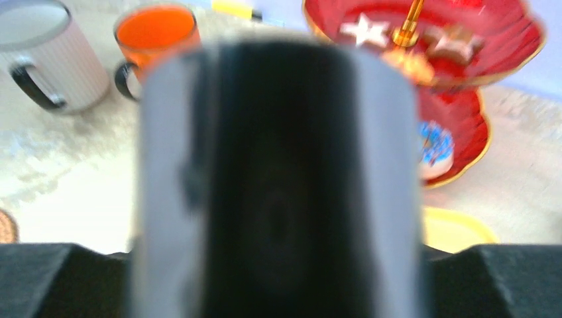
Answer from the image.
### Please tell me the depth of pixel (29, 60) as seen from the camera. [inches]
Maybe 11.1 inches.

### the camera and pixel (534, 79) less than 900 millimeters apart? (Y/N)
Y

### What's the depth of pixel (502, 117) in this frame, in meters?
Looks like 0.369 meters.

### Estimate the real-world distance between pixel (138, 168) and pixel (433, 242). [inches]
approx 12.3 inches

